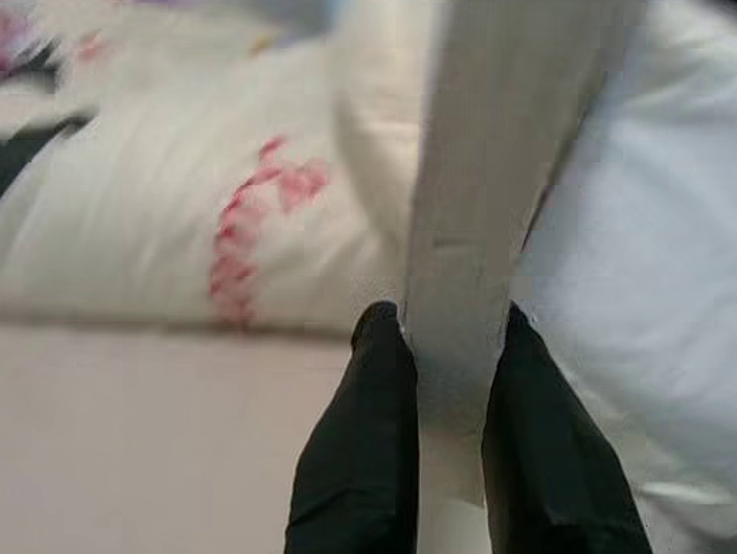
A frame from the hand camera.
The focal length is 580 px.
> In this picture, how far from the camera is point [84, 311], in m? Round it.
0.35
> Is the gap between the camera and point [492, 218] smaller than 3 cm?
no
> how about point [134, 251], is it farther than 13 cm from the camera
yes
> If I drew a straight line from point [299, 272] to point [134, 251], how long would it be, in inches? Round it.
4
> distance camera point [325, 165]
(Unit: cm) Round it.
29
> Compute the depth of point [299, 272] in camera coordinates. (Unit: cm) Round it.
29
